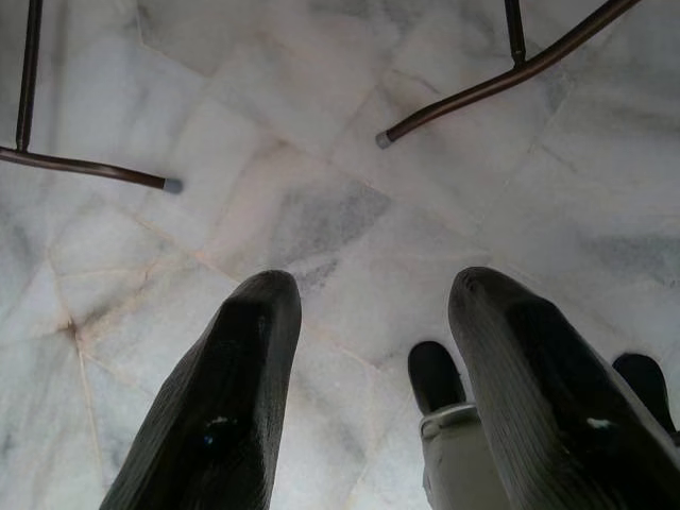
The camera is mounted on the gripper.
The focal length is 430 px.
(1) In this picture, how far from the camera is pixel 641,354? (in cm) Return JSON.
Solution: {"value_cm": 63.8}
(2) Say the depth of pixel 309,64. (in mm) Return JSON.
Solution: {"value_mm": 807}
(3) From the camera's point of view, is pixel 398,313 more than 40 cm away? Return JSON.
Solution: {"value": true}
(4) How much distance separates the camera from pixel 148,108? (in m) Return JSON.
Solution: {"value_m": 0.838}
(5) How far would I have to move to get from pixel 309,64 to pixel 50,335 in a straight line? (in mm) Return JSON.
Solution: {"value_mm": 684}
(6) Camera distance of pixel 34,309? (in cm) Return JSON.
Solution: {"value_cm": 78.6}
